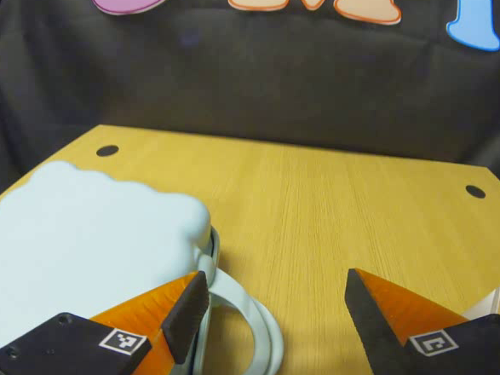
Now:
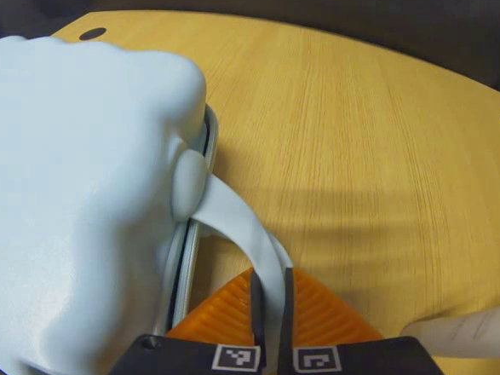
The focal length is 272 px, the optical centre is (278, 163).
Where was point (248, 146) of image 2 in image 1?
[242, 250]
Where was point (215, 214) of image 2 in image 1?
[219, 294]
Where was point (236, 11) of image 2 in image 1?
[225, 133]
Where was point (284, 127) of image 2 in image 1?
[268, 234]
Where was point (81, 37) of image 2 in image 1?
[98, 152]
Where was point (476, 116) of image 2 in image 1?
[438, 194]
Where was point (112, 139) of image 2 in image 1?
[155, 249]
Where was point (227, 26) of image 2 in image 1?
[218, 148]
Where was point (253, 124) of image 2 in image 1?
[244, 234]
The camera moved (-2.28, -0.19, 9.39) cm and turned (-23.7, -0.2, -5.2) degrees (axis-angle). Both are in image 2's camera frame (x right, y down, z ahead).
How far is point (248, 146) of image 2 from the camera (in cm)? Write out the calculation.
Same point in image 1: (242, 250)
Lens distortion: too large to triangulate
Depth by eye ~ 28.2 cm
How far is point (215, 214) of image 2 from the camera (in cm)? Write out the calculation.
Same point in image 1: (219, 294)
Lens distortion: too large to triangulate
Depth by eye ~ 13.7 cm
